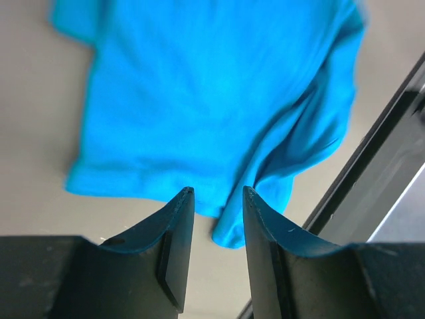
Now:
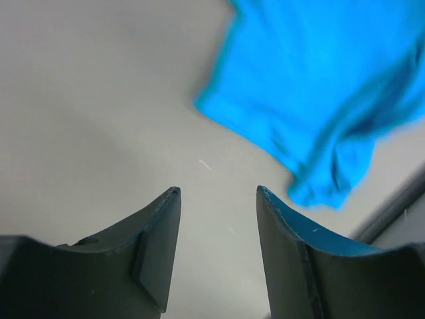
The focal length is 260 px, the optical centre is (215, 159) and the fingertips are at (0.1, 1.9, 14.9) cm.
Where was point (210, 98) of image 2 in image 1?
[85, 171]
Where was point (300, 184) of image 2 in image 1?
[224, 228]
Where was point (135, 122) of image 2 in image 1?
out of view
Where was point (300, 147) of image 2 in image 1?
[215, 191]
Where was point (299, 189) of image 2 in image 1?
[223, 233]
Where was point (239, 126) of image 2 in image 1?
[135, 190]
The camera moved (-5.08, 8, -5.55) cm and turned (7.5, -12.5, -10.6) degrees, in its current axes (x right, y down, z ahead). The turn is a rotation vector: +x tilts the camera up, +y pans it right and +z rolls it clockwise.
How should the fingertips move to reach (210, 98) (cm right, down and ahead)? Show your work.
Match in image 1: (85, 171)
Lens distortion: small
With the camera's turn undone = (85, 171) rotated by (-7.5, 12.5, 10.6) degrees = (146, 186)
Disparity in y = 186 - 98 = 88 px
Pixels from centre = 186 - 159 = 27 px
Depth = (focal length * move down - pixels from centre * move ahead) / disparity = (260 * 8 - 27 * (-5.55)) / 88 = (2080 - (-149.85)) / 88 = 2229.85 / 88 = 25.3 cm
Right of the camera = (x - centre x) * depth / focal length = (210 - 215) * 25.3 / 260 = -0.5 cm
Down from the camera = (y - centre y) * depth / focal length = (98 - 159) * 25.3 / 260 = -5.9 cm
From the fingertips = (right, down, depth) - fingertips = (-0.5, -5.9, 25.3) - (0.1, 1.9, 14.9) = (-0.6, -7.8, 10.4) cm
Between the fingers? no
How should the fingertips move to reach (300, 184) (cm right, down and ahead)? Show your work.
Match in image 1: (224, 228)
Lens distortion: small
With the camera's turn undone = (224, 228) rotated by (-7.5, 12.5, 10.6) degrees = (266, 274)
Disparity in y = 274 - 184 = 90 px
Pixels from centre = 274 - 159 = 115 px
Depth = (focal length * move down - pixels from centre * move ahead) / disparity = (260 * 8 - 115 * (-5.55)) / 90 = (2080 - (-638.25)) / 90 = 2718.25 / 90 = 30.2 cm
Right of the camera = (x - centre x) * depth / focal length = (300 - 215) * 30.2 / 260 = 9.9 cm
Down from the camera = (y - centre y) * depth / focal length = (184 - 159) * 30.2 / 260 = 2.9 cm
From the fingertips = (right, down, depth) - fingertips = (9.9, 2.9, 30.2) - (0.1, 1.9, 14.9) = (9.8, 1.0, 15.3) cm
Between the fingers? no
